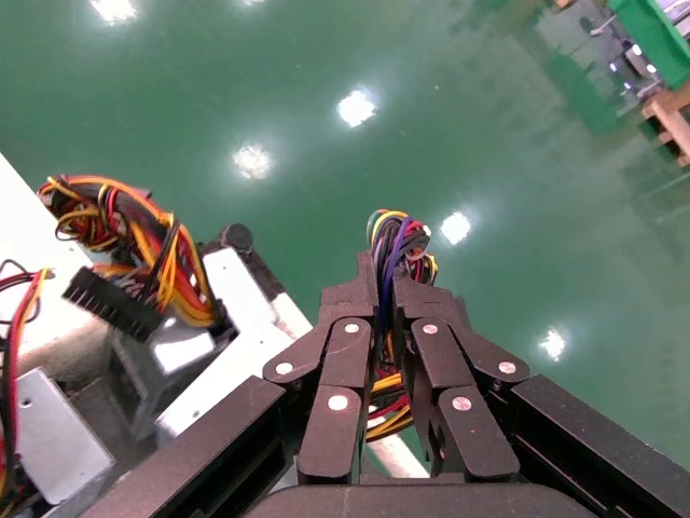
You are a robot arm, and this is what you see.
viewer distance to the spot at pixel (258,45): 7 feet
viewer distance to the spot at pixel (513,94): 10 feet
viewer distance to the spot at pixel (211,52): 6 feet
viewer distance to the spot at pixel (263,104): 6 feet
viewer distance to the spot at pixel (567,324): 7 feet
